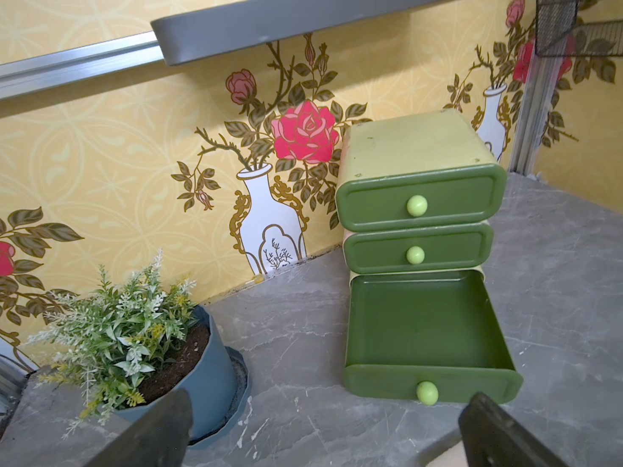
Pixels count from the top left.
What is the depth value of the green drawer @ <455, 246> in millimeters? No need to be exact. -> 362mm
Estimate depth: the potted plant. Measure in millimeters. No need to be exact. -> 286mm
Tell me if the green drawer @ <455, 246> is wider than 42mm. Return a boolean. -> true
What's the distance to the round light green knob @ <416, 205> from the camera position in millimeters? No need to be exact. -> 336mm
